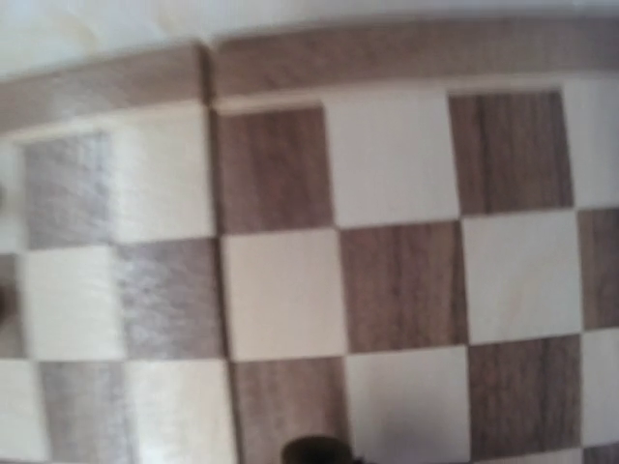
Would you say the surface at (34, 130) sits under 80 mm away from the camera?
nope
How far is the surface at (301, 75) from where the picture was taken? A rough figure will do.
118 mm
Let me know the depth of the surface at (142, 267). A rough figure will do.
123 mm
Say the depth of the surface at (427, 447). A rough figure will do.
116 mm
How much distance separates the camera from the surface at (292, 437)? A rough figure will do.
119 mm
please estimate depth for the surface at (583, 85)
A rough figure will do.
112 mm
